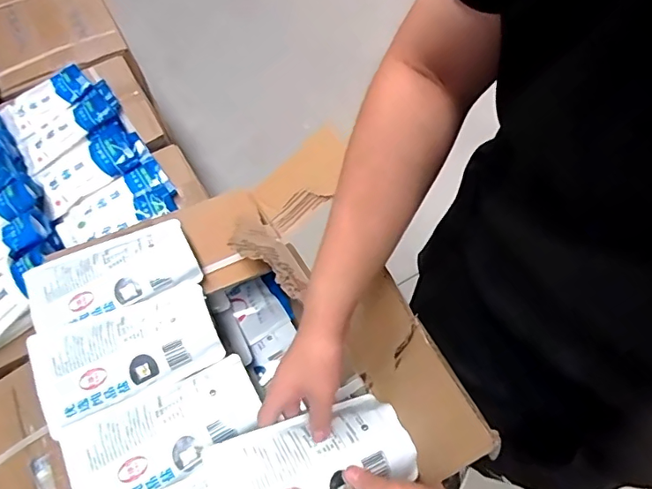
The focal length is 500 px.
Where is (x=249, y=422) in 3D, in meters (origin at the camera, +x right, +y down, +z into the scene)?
(-0.080, 0.185, 0.517)

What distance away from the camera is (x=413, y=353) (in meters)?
0.49

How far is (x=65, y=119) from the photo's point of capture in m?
0.99

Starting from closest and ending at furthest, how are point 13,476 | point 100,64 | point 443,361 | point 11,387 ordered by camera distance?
1. point 443,361
2. point 13,476
3. point 11,387
4. point 100,64

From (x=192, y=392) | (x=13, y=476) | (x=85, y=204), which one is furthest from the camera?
(x=85, y=204)

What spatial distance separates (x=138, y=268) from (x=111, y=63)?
0.74 meters

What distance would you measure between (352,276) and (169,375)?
255 mm

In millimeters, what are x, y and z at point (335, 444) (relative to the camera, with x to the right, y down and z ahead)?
(10, 201, 500)

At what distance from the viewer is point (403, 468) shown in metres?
0.51

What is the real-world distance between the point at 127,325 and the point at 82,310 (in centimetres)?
6.1

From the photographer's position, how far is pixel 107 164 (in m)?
0.92

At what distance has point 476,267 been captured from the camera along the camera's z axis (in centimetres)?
43.6

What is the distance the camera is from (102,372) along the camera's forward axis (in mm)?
544

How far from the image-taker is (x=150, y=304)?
0.59 m

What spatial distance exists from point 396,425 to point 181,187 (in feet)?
2.05

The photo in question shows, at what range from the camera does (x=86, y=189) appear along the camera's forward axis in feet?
2.98

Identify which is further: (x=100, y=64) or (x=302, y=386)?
(x=100, y=64)

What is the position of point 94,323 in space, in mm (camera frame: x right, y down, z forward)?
(-269, 92, 576)

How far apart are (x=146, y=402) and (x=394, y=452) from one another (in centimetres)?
27.3

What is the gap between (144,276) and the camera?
1.962 feet

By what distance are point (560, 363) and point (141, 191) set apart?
2.528 feet

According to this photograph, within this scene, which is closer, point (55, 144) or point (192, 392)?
point (192, 392)

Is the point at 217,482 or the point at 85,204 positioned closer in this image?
the point at 217,482
